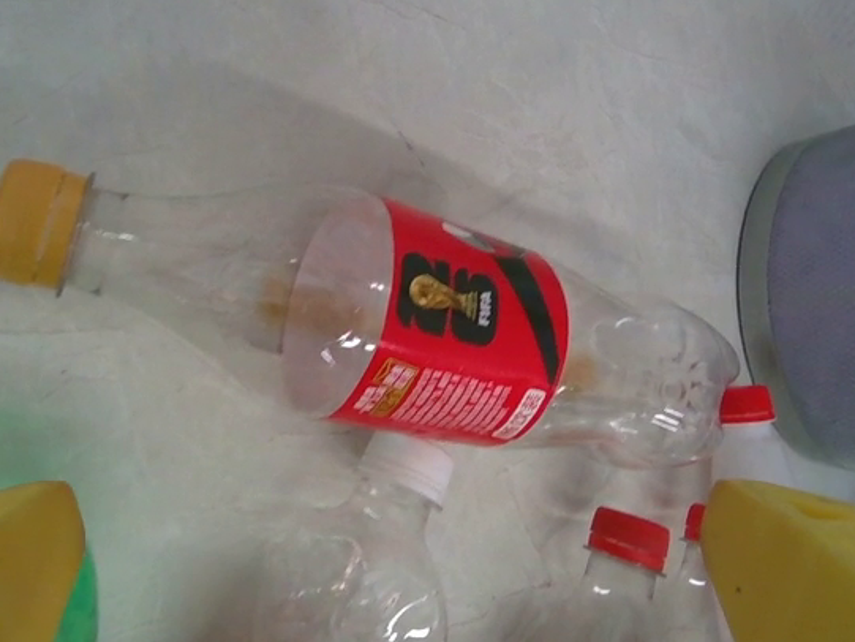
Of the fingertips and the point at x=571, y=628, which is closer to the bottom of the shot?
the point at x=571, y=628
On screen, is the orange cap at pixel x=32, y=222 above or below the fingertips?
above
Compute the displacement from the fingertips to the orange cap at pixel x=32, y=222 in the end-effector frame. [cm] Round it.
8 centimeters left; 2 centimeters up; 6 centimeters forward
